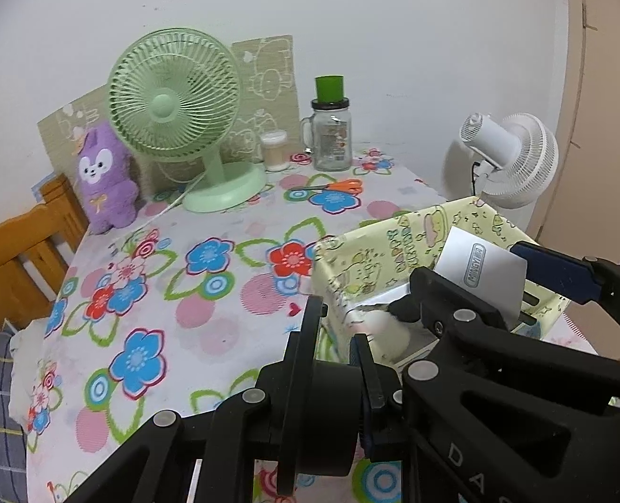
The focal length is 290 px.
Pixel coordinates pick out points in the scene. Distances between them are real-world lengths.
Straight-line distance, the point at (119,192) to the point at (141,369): 0.373 m.
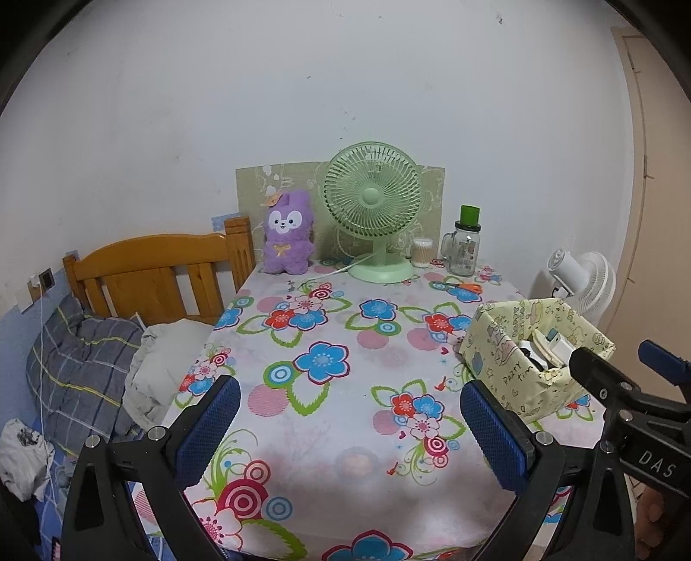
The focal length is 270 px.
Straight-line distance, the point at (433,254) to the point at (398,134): 0.378 m.
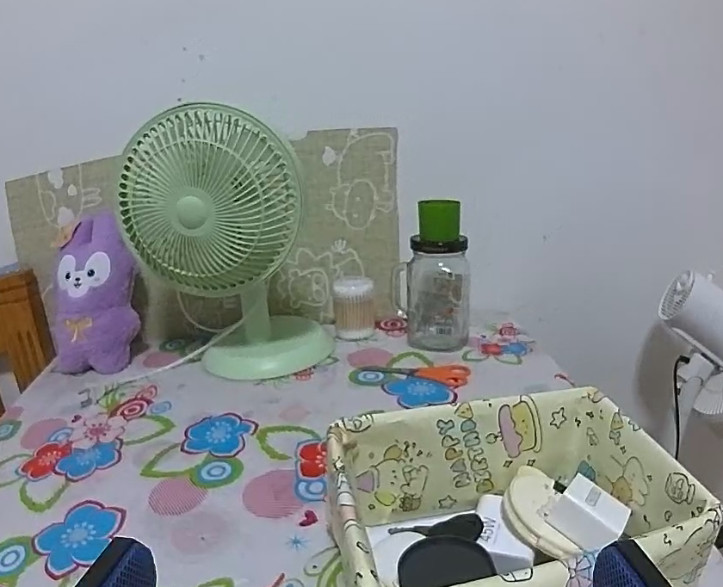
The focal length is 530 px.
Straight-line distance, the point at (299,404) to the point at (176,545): 0.228 m.
